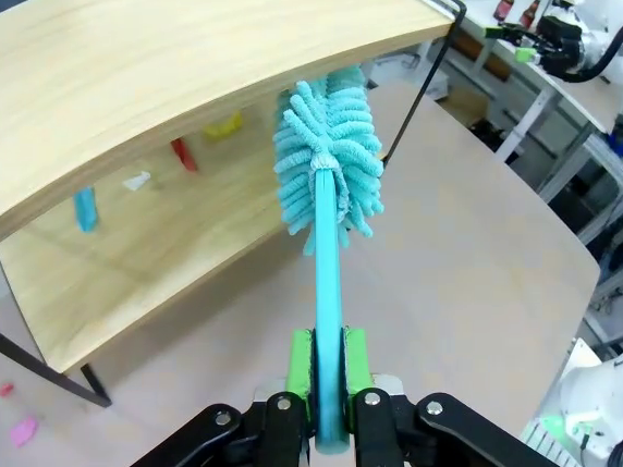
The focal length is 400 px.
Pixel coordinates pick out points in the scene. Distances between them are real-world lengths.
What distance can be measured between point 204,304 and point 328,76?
332 millimetres

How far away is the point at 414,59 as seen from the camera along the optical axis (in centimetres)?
210.7

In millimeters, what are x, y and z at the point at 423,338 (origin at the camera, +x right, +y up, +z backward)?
(152, -141, -510)

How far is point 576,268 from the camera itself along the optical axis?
65.1 centimetres

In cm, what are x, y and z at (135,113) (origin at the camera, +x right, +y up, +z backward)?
(-8.0, 5.5, -16.2)

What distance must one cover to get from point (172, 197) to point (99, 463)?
0.309 metres

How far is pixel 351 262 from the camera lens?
21.63 inches

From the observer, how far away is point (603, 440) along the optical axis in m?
0.563

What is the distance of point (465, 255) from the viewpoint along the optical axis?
0.601m

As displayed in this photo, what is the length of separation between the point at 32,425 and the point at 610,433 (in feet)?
3.160

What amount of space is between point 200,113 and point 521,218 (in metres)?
0.675

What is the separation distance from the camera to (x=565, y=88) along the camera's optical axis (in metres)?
1.324

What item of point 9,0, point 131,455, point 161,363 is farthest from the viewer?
point 9,0

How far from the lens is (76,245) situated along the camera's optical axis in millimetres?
308

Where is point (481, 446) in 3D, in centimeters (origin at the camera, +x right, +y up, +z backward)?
(4.2, -5.2, -8.0)

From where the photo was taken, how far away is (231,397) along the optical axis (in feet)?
1.383

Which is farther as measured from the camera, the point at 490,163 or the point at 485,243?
the point at 490,163

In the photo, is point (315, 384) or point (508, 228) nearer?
point (315, 384)

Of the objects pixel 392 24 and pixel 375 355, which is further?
pixel 375 355

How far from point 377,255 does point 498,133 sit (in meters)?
2.049

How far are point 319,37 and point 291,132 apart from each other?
7.1 centimetres

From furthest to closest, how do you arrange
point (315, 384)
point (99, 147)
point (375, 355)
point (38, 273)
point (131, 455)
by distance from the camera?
point (375, 355), point (131, 455), point (38, 273), point (99, 147), point (315, 384)

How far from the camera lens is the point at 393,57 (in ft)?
7.280
